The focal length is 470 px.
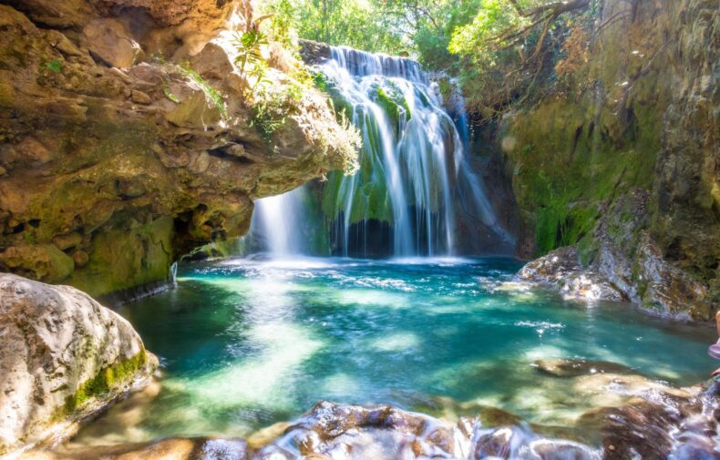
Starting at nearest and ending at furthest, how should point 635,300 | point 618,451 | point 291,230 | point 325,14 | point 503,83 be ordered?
point 618,451
point 635,300
point 503,83
point 291,230
point 325,14

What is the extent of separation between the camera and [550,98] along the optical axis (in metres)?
13.4

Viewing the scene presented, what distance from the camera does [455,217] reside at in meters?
16.2

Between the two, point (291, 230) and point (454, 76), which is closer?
point (291, 230)

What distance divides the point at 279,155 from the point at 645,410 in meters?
5.02

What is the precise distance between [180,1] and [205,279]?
6747 millimetres

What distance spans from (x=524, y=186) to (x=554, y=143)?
1495 mm

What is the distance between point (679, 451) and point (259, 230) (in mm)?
13464

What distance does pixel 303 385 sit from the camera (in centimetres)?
462

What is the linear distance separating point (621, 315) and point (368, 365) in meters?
4.48

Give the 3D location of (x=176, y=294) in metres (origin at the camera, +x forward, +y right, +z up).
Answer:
(8.77, -3.41, -1.20)

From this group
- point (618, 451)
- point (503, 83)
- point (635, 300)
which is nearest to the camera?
point (618, 451)

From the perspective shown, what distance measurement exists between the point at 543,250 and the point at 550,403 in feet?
31.4

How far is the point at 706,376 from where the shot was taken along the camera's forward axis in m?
4.74

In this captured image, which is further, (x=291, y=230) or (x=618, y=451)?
(x=291, y=230)

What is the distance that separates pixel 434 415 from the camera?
12.7 ft

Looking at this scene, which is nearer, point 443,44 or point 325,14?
point 443,44

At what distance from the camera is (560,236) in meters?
12.3

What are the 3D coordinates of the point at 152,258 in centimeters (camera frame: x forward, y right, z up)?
(839, -368, -50)

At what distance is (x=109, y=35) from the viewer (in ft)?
16.4

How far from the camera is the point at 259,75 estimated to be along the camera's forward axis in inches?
238

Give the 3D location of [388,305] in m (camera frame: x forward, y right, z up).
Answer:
(8.24, 0.50, -1.32)

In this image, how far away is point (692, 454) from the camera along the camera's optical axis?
3.33 m
